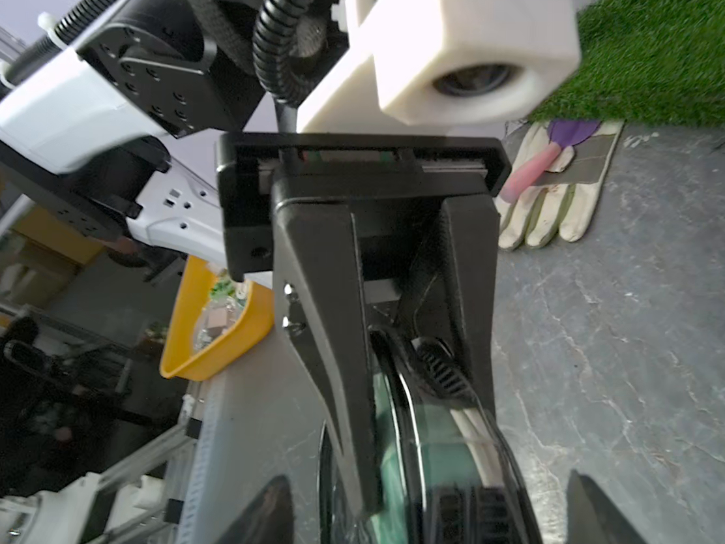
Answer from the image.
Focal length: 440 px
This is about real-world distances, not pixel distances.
The distance of the spot at (61, 87) from the spot at (678, 182) is about 50 centimeters.
From where the picture was taken, the spot at (396, 518) is about 11 centimeters away.
distance from the spot at (552, 419) to the spot at (196, 539) is roughly 55 centimeters
The front-to-back separation from the spot at (147, 78) back to the spot at (251, 338) is 59 centimeters.
